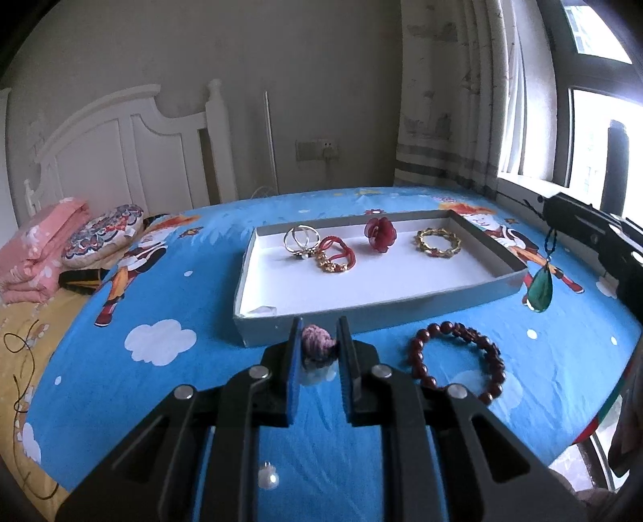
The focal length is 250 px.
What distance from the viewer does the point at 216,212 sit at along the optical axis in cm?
46.0

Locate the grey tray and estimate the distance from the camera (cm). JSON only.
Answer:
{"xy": [402, 313], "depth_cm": 19.1}

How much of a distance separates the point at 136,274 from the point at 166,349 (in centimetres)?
18.9

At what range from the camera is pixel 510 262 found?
228 mm

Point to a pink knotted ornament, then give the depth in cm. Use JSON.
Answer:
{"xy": [318, 346], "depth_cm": 10.1}

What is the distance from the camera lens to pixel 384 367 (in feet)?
0.248

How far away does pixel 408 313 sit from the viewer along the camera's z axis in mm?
192

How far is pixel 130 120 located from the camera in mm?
688

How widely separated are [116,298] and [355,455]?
33.7 cm

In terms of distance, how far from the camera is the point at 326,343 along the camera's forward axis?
0.103 meters

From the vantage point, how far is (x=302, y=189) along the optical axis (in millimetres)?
1001

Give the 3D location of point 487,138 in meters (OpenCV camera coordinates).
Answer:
(0.412, -0.313, 0.450)

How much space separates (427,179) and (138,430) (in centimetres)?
83.7

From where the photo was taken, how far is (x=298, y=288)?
25.2cm

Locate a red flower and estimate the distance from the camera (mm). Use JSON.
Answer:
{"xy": [380, 233], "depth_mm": 292}

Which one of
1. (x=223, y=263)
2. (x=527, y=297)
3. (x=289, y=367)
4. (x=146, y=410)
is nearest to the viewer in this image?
(x=289, y=367)

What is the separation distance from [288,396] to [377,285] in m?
0.195

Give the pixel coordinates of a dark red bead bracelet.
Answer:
(458,366)

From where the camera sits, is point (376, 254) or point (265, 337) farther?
point (376, 254)

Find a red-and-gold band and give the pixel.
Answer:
(336, 257)

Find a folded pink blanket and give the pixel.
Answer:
[36,257]

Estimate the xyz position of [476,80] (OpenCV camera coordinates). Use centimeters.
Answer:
(41.5, -49.1, 42.2)

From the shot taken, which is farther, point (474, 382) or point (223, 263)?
point (223, 263)
